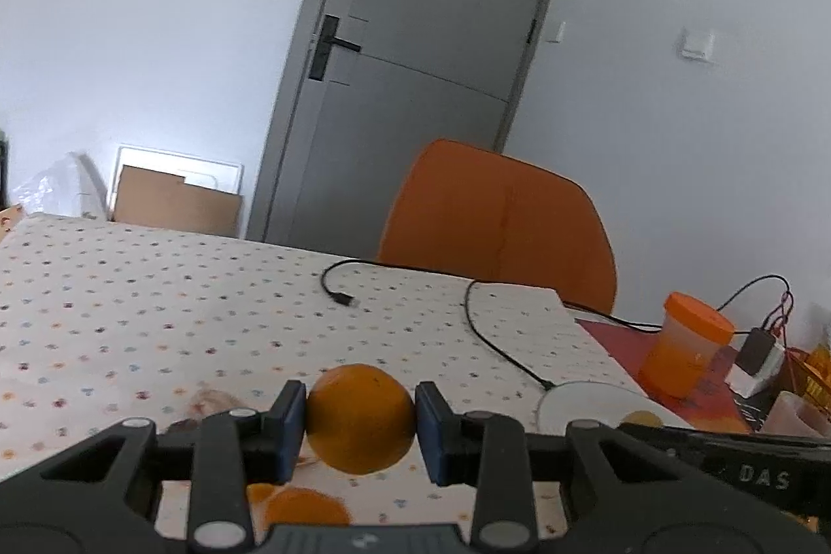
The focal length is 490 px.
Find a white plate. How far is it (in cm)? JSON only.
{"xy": [576, 399], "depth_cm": 37.3}
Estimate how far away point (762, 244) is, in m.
0.758
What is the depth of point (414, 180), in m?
0.757
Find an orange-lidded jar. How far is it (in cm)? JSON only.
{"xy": [693, 331], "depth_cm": 47.2}
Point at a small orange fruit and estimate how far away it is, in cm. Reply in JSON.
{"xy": [359, 411], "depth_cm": 12.9}
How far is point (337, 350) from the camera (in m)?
0.404
